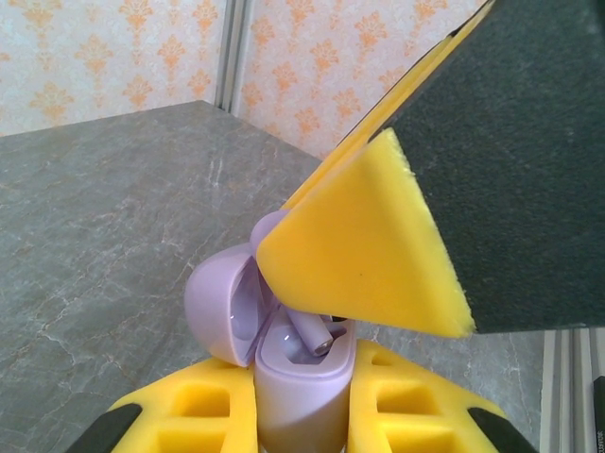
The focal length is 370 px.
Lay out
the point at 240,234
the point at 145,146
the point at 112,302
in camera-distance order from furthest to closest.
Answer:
1. the point at 145,146
2. the point at 240,234
3. the point at 112,302

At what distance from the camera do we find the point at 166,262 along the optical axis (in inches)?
15.19

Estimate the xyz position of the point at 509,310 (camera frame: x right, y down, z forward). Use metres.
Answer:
(0.032, 0.013, 0.056)

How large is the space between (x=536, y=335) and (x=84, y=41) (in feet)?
2.350

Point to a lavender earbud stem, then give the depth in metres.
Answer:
(317, 334), 0.080 metres

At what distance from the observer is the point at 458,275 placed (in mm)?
56

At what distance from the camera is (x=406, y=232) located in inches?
2.21

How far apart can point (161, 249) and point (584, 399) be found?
47.1 centimetres

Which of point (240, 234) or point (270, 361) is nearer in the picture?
point (270, 361)

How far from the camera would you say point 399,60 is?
59.8 cm

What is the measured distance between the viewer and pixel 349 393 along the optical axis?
0.070m

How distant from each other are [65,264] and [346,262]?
36.9cm

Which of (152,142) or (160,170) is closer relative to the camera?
(160,170)

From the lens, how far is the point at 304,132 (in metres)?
0.747

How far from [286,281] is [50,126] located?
0.615 metres

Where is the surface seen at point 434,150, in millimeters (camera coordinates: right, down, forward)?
(19, -11, 52)

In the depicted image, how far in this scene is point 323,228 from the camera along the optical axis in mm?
65

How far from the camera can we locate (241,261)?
0.253ft

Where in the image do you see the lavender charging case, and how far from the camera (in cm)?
[302,377], 6.7 cm
